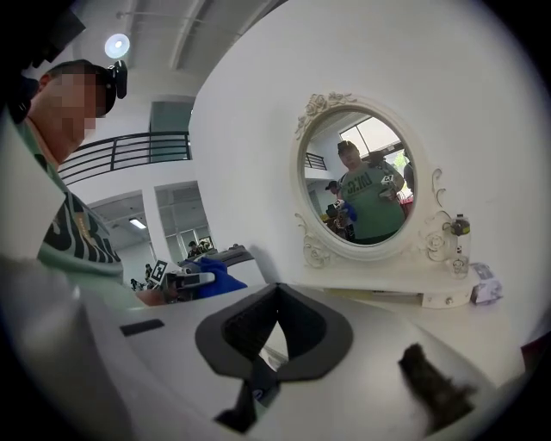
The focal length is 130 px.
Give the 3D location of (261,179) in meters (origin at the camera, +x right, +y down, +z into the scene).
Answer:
(-0.108, -0.269, 0.838)

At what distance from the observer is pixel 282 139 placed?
634 mm

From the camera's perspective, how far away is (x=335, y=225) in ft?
1.89

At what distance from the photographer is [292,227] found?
0.74 metres

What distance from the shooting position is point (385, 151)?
359 mm

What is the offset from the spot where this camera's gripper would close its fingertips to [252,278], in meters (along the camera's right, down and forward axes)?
(-0.161, 0.342, 0.720)

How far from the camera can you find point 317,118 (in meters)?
0.46

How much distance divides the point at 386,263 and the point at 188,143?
3.44m

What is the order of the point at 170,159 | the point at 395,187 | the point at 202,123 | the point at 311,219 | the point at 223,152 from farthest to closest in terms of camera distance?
the point at 170,159
the point at 202,123
the point at 223,152
the point at 311,219
the point at 395,187

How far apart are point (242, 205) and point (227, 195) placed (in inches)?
11.75

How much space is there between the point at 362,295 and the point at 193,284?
1.962 ft

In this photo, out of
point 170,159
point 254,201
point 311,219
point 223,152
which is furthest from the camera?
point 170,159

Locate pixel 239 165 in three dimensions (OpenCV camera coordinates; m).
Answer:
(-0.305, -0.439, 0.985)

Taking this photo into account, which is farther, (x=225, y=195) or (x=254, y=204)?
(x=225, y=195)

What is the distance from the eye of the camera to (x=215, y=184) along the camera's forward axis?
1464 millimetres

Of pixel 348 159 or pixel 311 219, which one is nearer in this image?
pixel 348 159

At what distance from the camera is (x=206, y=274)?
240 mm

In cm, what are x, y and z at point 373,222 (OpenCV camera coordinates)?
(38.3, 1.0, 45.4)

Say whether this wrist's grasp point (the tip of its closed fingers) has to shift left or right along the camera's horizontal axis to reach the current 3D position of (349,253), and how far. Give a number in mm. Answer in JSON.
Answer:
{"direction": "right", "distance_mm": 318}

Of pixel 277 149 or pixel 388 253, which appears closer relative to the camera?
pixel 388 253

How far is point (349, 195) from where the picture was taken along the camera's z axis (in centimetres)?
50.5

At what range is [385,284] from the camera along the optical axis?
37.6 centimetres

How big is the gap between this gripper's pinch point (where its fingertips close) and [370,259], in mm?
525

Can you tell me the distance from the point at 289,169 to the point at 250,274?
2.280 feet

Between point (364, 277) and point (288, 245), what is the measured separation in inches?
17.87

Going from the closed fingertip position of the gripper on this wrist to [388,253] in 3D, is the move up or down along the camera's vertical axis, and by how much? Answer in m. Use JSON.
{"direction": "down", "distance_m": 0.073}

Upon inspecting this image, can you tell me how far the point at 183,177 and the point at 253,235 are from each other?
1.97 metres
